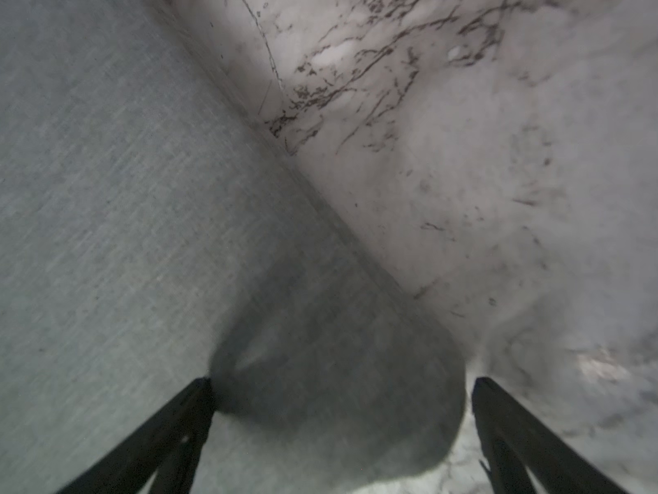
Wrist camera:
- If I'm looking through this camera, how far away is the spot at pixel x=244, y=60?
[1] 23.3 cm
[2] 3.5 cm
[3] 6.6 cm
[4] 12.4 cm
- 4
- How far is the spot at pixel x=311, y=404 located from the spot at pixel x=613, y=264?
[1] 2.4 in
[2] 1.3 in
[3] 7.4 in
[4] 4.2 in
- 4
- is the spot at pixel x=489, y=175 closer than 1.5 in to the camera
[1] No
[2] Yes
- 1
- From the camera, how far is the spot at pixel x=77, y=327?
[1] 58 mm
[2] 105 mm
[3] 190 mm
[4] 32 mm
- 2
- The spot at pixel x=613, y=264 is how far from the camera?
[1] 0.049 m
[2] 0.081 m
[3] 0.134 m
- 2
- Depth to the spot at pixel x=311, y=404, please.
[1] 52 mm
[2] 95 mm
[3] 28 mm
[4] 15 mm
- 2
